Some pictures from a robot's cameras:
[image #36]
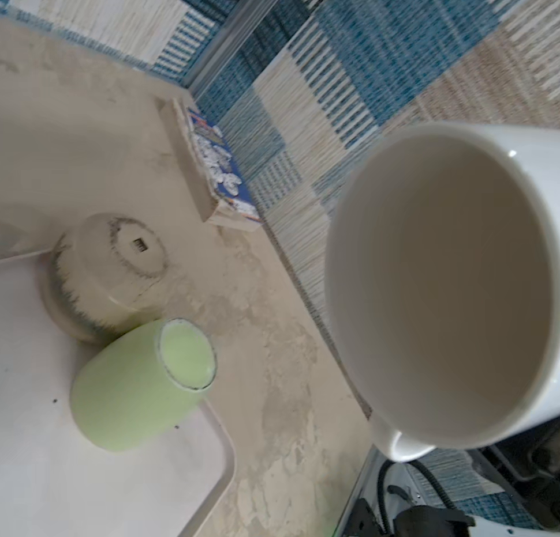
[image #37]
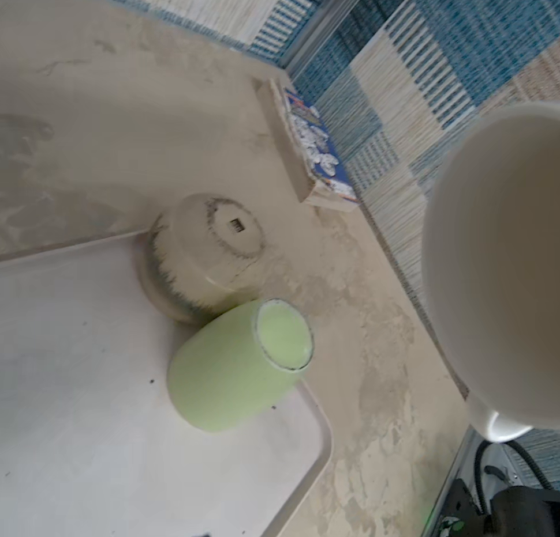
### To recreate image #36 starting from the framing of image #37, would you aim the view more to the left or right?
Right.

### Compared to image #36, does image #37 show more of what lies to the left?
Yes.

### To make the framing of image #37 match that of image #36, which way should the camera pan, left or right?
Right.

